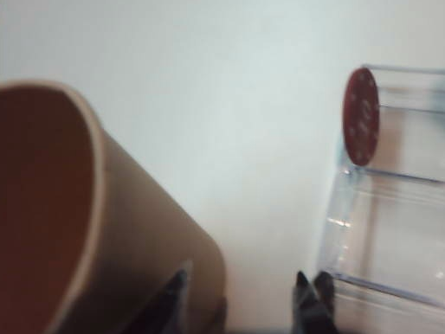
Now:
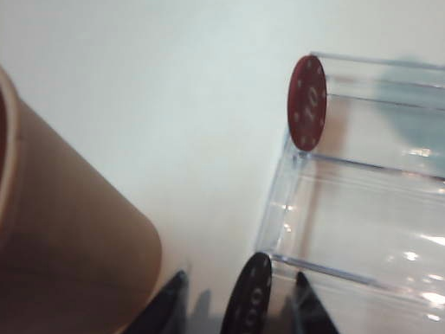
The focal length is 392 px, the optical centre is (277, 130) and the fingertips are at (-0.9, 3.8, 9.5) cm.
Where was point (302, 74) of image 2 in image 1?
[356, 88]
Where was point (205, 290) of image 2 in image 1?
[269, 308]
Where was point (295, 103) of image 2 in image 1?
[350, 117]
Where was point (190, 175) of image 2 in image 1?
[247, 190]
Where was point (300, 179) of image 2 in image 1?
[357, 194]
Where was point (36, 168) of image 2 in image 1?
[121, 197]
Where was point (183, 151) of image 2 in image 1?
[239, 167]
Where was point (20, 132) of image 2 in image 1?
[106, 164]
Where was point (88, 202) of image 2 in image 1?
[163, 224]
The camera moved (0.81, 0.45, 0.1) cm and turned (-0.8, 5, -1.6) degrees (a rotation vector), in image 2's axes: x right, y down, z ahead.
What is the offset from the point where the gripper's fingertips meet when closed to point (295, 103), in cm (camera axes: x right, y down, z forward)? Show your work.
In image 1: (350, 117)
Lens distortion: small
With the camera's turn undone = (350, 117) rotated by (0.8, -5, 1.6) degrees = (316, 113)
Shift in x = 316 - 295 = 21 px
Pixels from centre = 316 - 277 = 39 px
Depth = (focal length * move right - pixels from centre * move ahead) / shift = (392 * 0.81 - 39 * 0.1) / 21 = (317.52 - 3.9) / 21 = 313.62 / 21 = 14.9 cm
Right of the camera = (x - centre x) * depth / focal length = (295 - 277) * 14.9 / 392 = 0.7 cm
Down from the camera = (y - centre y) * depth / focal length = (103 - 130) * 14.9 / 392 = -1.0 cm
From the fingertips = (right, down, depth) - fingertips = (0.7, -1.0, 14.9) - (-0.9, 3.8, 9.5) = (1.6, -4.8, 5.4) cm
Between the fingers? no
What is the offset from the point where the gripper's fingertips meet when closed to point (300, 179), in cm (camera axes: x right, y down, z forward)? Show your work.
In image 1: (357, 194)
Lens distortion: small
With the camera's turn undone = (357, 194) rotated by (0.8, -5, 1.6) degrees = (320, 189)
Shift in x = 320 - 300 = 20 px
Pixels from centre = 320 - 277 = 43 px
Depth = (focal length * move right - pixels from centre * move ahead) / shift = (392 * 0.81 - 43 * 0.1) / 20 = (317.52 - 4.3) / 20 = 313.22 / 20 = 15.7 cm
Right of the camera = (x - centre x) * depth / focal length = (300 - 277) * 15.7 / 392 = 0.9 cm
Down from the camera = (y - centre y) * depth / focal length = (179 - 130) * 15.7 / 392 = 2.0 cm
From the fingertips = (right, down, depth) - fingertips = (0.9, 2.0, 15.7) - (-0.9, 3.8, 9.5) = (1.8, -1.8, 6.2) cm
Between the fingers? no
